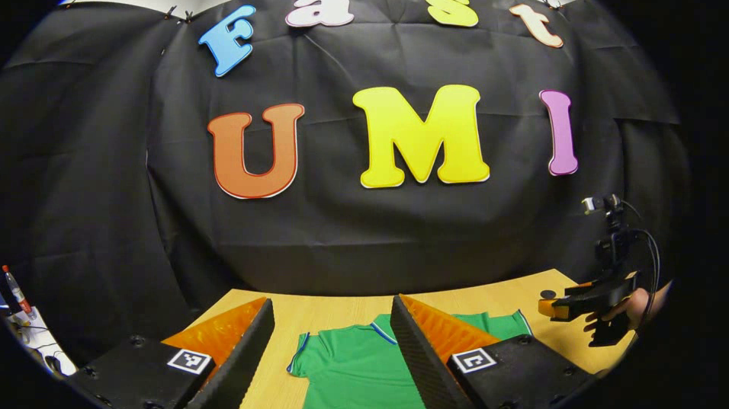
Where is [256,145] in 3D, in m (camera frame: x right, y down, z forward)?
(-0.293, -0.185, 0.605)

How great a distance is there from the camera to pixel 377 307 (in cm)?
58.5

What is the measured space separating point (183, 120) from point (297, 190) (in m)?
0.480

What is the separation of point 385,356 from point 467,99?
720mm

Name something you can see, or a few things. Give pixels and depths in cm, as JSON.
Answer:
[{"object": "shirt", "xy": [355, 388], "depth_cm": 29.8}]

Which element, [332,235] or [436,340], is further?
[332,235]

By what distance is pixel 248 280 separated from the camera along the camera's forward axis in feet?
2.158

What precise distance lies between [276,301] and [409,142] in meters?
0.612

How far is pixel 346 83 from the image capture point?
0.573m

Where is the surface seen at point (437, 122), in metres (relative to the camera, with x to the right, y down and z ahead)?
(0.192, -0.239, 0.579)

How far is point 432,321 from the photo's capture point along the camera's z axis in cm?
11.2

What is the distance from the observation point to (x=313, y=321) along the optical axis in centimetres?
52.0

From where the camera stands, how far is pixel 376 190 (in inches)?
23.99

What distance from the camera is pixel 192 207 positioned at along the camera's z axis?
1.992 feet

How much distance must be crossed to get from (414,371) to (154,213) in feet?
2.875

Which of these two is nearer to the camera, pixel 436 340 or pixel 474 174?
pixel 436 340

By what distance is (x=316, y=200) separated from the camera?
2.026ft
